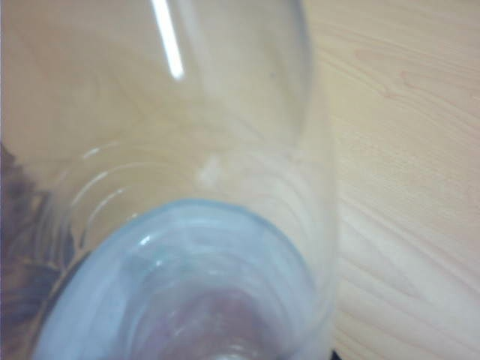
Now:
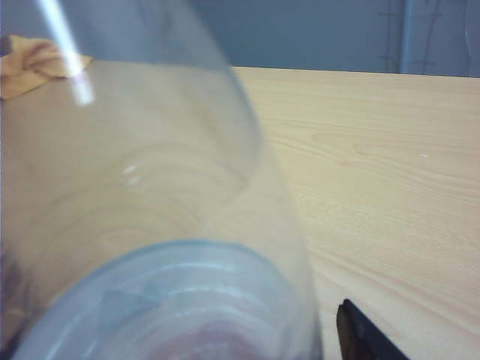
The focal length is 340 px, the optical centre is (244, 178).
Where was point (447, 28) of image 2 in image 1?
out of view
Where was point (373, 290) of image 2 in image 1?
[399, 247]
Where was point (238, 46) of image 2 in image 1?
out of view
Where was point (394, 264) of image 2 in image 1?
[426, 222]
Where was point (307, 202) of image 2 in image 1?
[341, 139]
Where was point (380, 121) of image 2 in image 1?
[435, 45]
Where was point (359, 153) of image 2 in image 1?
[406, 84]
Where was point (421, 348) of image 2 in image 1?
[439, 312]
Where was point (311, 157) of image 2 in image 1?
[350, 81]
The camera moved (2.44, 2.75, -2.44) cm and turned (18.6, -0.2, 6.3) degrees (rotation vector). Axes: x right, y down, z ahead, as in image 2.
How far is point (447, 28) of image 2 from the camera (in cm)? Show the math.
Same point in image 1: out of view, so can't triangulate
Depth by eye ≈ 138.0 cm
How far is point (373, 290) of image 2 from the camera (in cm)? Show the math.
Same point in image 1: (399, 247)
Lens distortion: small
Without the rotation = (399, 247) rotated by (-18.6, 0.2, -6.3) degrees = (434, 354)
Disparity in y = 354 - 290 = 64 px
Pixels from centre = 354 - 178 = 176 px
Depth = (focal length · move down - pixels from centre · move ahead) / disparity = (340 · 2.75 - 176 · (-2.44)) / 64 = (935 - (-429.44)) / 64 = 1364.44 / 64 = 21.3 cm
